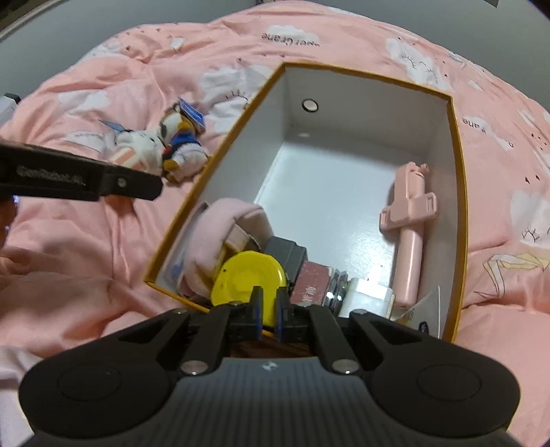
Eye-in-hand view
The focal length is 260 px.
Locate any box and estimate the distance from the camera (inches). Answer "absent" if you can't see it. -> (459,171), 7.1 inches
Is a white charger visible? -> yes
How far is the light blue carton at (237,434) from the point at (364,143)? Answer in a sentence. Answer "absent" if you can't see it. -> absent
